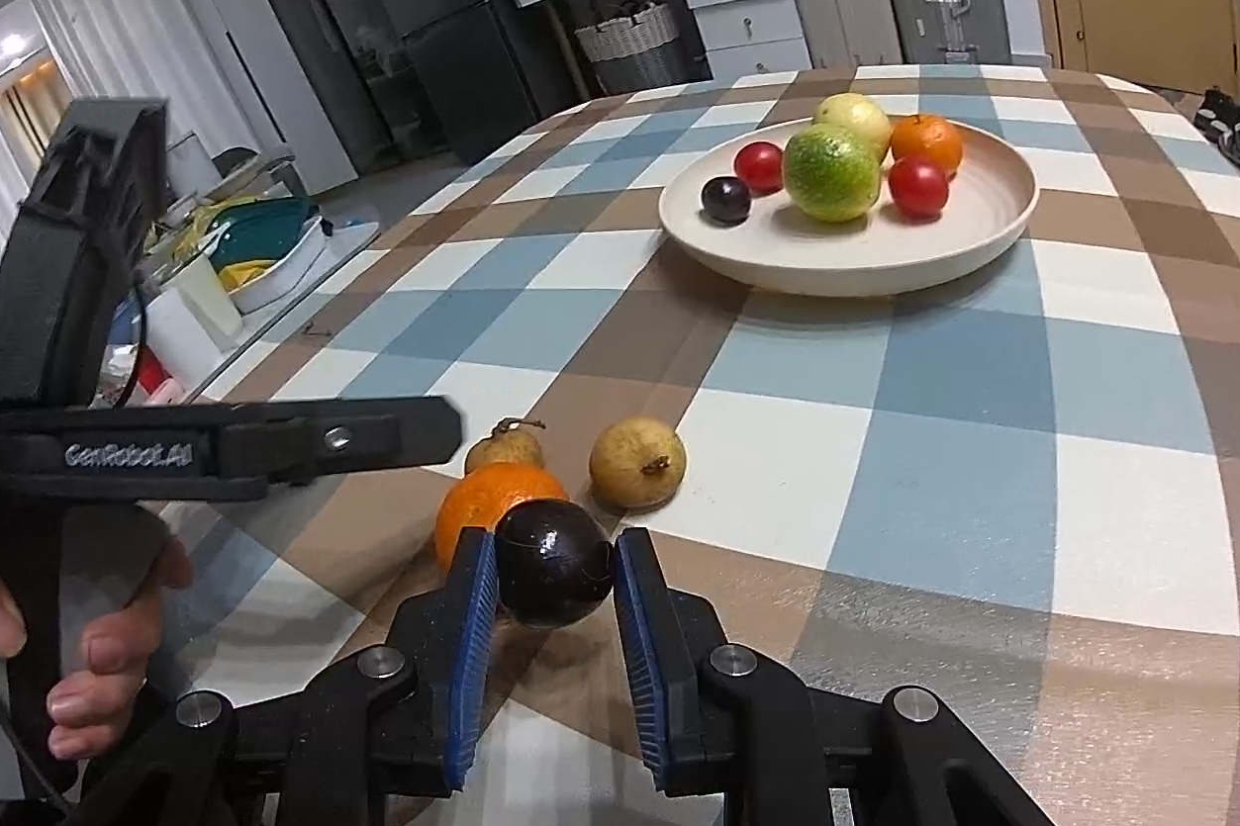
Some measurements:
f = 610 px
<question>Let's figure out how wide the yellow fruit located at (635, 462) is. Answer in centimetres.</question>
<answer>roughly 3.0 cm</answer>
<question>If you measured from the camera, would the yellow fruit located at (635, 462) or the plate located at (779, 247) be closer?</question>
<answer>I'd say the yellow fruit.</answer>
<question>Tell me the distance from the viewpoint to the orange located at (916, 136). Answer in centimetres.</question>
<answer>The depth is 27.2 cm.</answer>
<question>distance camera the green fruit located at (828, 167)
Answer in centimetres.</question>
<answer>The depth is 25.4 cm.</answer>
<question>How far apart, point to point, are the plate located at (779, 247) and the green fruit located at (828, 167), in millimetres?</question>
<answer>That's roughly 49 mm.</answer>
